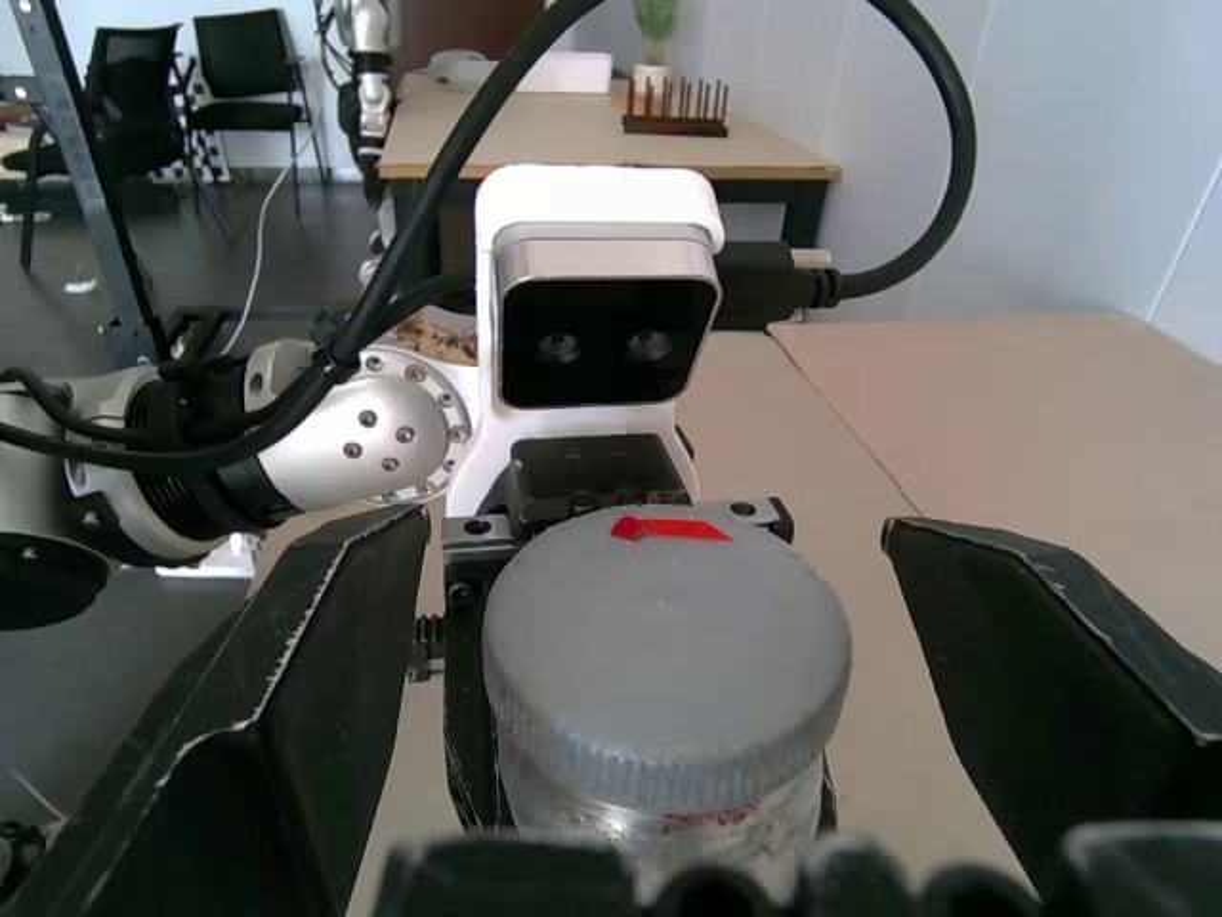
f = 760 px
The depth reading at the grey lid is 8.6 centimetres.
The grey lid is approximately 4.4 centimetres in width.
